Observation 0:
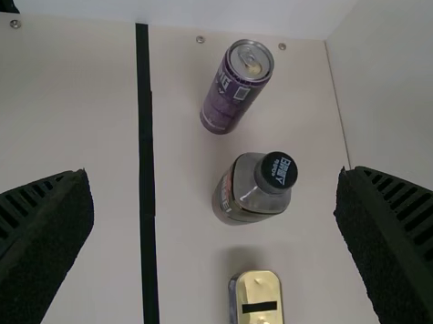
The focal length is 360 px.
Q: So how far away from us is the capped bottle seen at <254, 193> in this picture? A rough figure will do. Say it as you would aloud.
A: Fourteen inches
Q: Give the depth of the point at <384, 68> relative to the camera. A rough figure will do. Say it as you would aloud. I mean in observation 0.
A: Nineteen inches
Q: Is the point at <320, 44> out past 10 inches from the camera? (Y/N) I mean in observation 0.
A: Y
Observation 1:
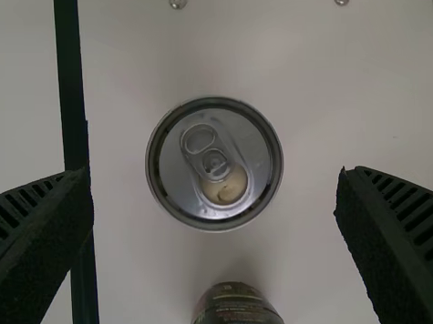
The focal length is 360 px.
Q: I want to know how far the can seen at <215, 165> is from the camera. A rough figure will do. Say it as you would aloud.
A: Six inches
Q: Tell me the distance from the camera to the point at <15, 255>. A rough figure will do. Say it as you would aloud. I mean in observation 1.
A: Three inches
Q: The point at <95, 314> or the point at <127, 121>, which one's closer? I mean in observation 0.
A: The point at <95, 314>
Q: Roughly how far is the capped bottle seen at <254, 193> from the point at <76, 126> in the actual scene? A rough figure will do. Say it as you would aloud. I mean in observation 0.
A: Ten inches
